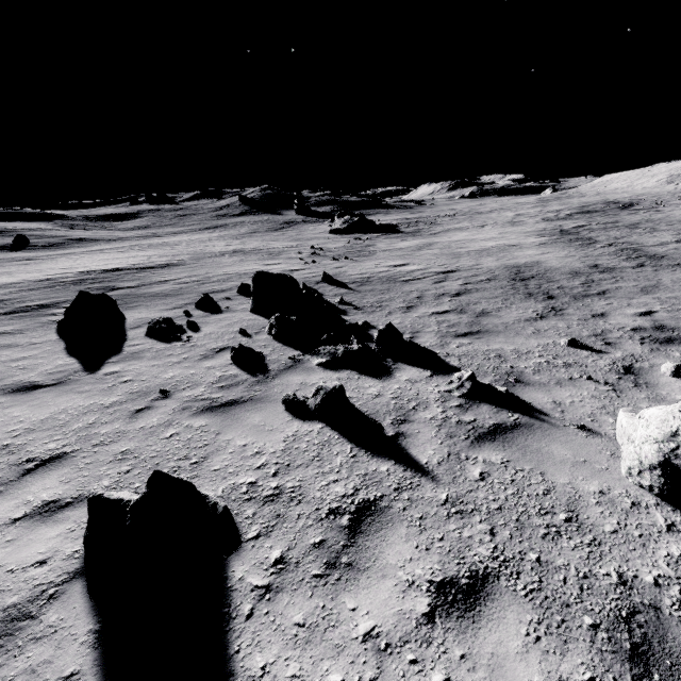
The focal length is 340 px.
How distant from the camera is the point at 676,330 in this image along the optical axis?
777 centimetres

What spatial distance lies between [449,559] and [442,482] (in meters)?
0.91

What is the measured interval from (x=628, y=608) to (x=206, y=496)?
365 centimetres

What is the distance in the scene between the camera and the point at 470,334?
27.2ft

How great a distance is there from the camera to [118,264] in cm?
2456

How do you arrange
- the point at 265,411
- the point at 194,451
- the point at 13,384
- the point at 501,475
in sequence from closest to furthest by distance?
the point at 501,475
the point at 194,451
the point at 265,411
the point at 13,384

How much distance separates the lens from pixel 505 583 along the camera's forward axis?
8.91ft

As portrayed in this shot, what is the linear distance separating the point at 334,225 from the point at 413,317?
3713 centimetres

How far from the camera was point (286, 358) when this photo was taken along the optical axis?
24.3 feet

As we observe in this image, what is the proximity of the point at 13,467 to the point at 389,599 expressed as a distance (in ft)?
15.9

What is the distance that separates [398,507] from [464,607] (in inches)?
40.2

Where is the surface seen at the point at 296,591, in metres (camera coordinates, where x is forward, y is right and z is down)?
(2.71, -0.35, 2.00)

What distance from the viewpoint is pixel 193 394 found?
19.7ft

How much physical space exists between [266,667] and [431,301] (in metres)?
10.4

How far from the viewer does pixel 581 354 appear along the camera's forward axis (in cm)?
684

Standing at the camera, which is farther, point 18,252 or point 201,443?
point 18,252

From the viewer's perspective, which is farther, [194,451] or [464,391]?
[464,391]

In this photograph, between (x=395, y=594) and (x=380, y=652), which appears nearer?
(x=380, y=652)

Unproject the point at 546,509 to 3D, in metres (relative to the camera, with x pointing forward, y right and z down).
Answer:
(3.37, 2.04, 1.67)

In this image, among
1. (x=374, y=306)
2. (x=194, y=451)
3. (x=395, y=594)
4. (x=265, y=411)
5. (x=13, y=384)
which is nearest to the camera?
(x=395, y=594)

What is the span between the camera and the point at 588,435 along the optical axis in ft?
14.5

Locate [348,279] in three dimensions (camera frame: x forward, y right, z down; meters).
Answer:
(15.56, 0.36, -2.80)

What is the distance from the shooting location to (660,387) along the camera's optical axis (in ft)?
18.0
